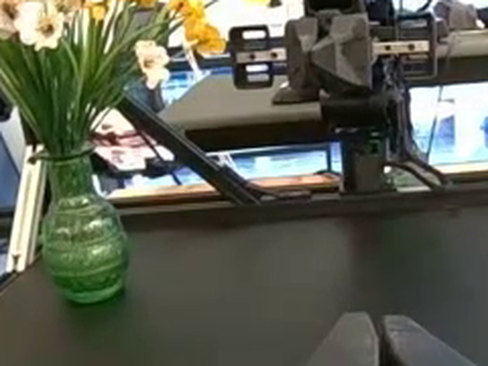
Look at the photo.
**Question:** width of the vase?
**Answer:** The breadth of the vase is about 6.5 cm.

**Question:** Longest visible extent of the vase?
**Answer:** The longest visible dimension of the vase is 13.1 cm.

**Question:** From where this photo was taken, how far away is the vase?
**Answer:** The photo places the vase at a depth of 57.2 cm.

